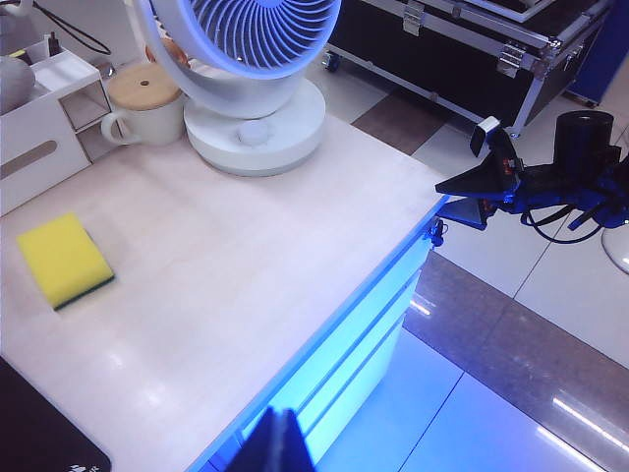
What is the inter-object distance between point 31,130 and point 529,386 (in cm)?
129.1

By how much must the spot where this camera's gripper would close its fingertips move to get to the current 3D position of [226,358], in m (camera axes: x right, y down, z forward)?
(-0.091, 0.088, 0.369)

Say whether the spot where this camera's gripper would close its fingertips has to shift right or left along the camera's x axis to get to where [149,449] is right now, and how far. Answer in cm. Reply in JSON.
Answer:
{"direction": "left", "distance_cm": 14.8}

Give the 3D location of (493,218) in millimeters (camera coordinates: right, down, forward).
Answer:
(627, -68, 1641)

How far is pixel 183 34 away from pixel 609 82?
203.9cm

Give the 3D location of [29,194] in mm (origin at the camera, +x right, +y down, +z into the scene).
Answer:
(-381, -56, 584)

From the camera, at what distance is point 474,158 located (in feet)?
5.965

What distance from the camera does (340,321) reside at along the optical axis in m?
0.534

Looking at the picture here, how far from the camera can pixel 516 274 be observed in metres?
1.494

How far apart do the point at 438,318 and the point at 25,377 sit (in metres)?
1.142

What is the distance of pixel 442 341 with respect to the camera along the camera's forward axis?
1329mm

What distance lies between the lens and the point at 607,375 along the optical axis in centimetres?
128.2

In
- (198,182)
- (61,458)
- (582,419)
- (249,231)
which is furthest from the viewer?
(582,419)

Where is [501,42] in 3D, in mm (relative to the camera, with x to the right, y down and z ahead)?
(617, -672, 1550)

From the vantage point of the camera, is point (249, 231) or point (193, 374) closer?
point (193, 374)

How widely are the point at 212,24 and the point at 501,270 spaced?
51.36 inches

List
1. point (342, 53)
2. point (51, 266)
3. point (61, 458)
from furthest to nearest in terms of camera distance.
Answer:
point (342, 53), point (51, 266), point (61, 458)

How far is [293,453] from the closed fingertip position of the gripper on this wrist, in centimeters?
1.5

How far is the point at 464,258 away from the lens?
1528mm

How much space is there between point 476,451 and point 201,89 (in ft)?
3.537

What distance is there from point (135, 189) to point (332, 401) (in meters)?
0.490

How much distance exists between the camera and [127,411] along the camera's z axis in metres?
0.428

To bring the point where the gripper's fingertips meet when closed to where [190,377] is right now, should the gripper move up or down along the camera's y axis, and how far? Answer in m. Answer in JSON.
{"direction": "down", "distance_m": 0.103}

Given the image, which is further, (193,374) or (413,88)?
(413,88)

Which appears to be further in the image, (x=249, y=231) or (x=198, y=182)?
(x=198, y=182)

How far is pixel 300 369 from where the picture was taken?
1.668 ft

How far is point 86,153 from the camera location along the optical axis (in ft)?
2.031
